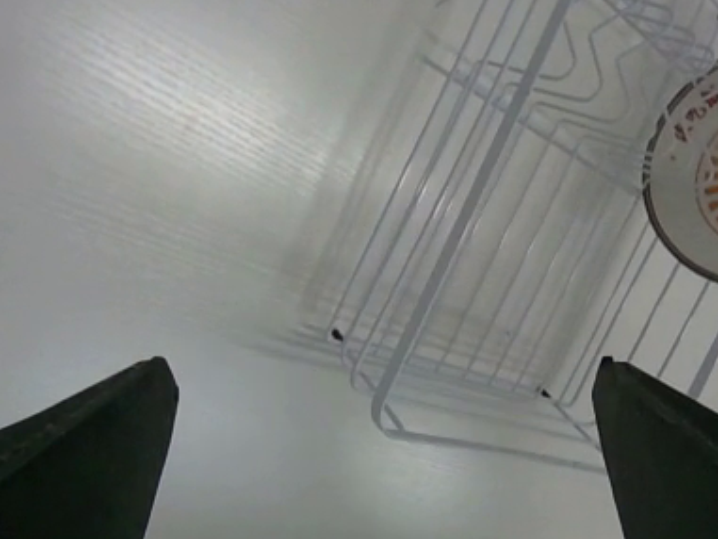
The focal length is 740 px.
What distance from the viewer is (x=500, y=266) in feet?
1.88

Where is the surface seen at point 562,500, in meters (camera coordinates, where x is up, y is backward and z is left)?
(-0.230, -0.718, -0.203)

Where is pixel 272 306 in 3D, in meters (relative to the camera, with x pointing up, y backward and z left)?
(-0.024, -0.479, 0.055)

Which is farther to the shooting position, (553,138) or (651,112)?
(651,112)

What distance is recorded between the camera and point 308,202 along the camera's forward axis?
0.47m

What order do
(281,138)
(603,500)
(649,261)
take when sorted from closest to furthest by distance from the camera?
(281,138), (649,261), (603,500)

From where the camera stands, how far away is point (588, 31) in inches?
21.27

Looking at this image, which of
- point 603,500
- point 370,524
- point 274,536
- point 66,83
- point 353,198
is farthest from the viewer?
point 603,500

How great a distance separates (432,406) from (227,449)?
6.68 inches

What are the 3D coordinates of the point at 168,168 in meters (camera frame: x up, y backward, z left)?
(0.055, -0.417, 0.104)

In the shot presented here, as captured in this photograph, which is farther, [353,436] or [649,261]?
[649,261]

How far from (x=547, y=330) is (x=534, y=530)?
221 millimetres

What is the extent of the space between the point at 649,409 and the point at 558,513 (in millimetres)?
669

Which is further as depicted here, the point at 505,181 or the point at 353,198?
the point at 505,181

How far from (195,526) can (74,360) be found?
0.502 feet

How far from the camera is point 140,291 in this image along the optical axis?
1.416 ft

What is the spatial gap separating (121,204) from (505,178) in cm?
27.6

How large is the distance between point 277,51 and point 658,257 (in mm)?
423

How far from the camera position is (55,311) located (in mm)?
411

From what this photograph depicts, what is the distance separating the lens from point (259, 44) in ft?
1.38

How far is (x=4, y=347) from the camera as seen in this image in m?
0.40

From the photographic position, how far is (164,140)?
16.18 inches

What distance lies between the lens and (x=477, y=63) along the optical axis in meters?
0.50
